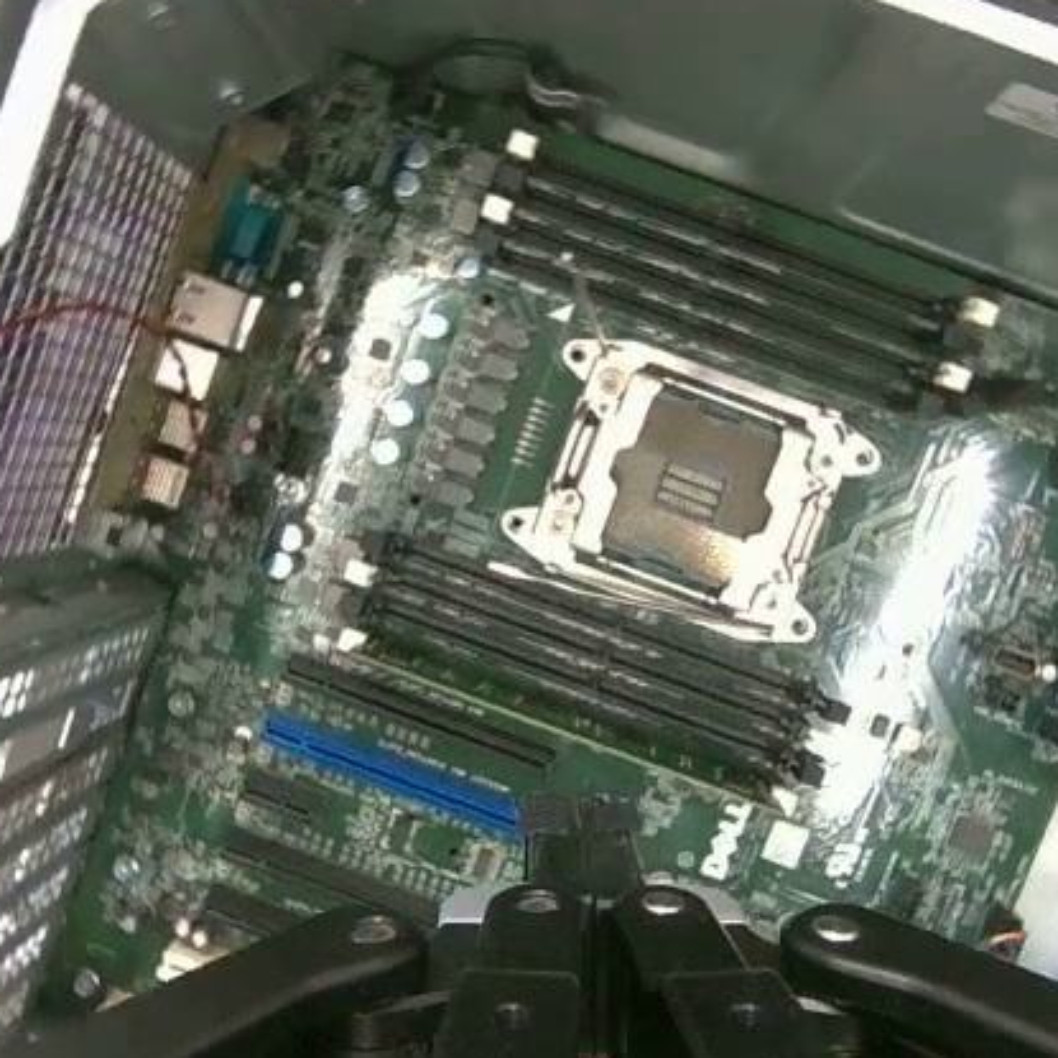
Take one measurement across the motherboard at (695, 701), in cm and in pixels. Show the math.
Actual size ≈ 30.9 cm
Edge pixels: (102, 475), (1041, 833)
Size in pixels = sqrt((1041 - 102)^2 + (833 - 475)^2) = 1005 px
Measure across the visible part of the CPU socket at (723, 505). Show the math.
Actual size ≈ 8.3 cm
Edge pixels: (564, 450), (816, 538)
Size in pixels = sqrt((816 - 564)^2 + (538 - 450)^2) = 267 px
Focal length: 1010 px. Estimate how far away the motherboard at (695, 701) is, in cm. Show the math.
Depth = focal length * actual size / size in pixels = 1010 * 30.9 / 1005 = 31.1 cm
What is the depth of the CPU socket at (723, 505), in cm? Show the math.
Depth = focal length * actual size / size in pixels = 1010 * 8.3 / 267 = 31.4 cm
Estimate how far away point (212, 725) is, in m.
0.33
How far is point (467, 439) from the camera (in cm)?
31.0
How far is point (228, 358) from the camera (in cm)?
29.7
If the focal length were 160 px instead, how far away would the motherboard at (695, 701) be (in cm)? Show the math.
Depth = focal length * actual size / size in pixels = 160 * 30.9 / 1005 = 4.9 cm
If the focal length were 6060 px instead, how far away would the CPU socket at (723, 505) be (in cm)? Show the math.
Depth = focal length * actual size / size in pixels = 6060 * 8.3 / 267 = 188.4 cm
